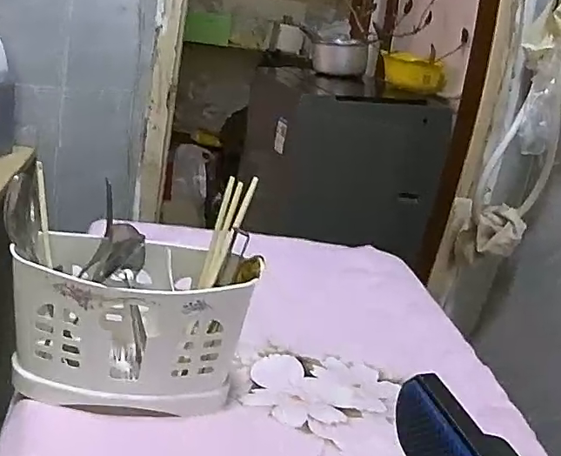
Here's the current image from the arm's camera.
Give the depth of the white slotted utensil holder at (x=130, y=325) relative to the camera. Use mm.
Estimated at 371 millimeters.
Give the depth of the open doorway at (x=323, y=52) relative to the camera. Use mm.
Estimated at 1690 millimeters.
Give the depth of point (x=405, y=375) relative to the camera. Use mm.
Estimated at 546 millimeters.
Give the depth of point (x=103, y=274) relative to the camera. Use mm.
Estimated at 360 millimeters.
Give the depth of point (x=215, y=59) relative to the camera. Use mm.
Estimated at 2177 millimeters.
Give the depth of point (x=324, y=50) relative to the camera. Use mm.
Estimated at 1685 millimeters.
